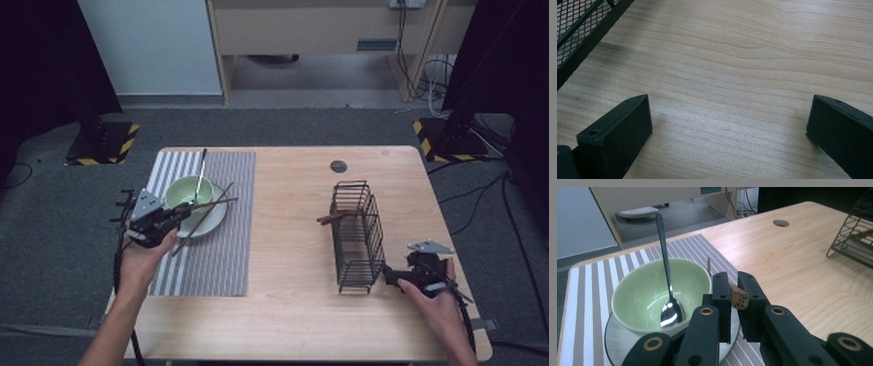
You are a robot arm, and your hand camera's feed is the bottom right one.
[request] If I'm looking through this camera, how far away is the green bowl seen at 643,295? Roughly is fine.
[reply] 23 centimeters
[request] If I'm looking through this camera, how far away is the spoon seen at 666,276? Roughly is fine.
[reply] 24 centimeters
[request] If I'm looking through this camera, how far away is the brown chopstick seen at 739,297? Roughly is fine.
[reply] 8 centimeters
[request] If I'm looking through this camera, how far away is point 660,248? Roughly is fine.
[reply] 39 centimeters
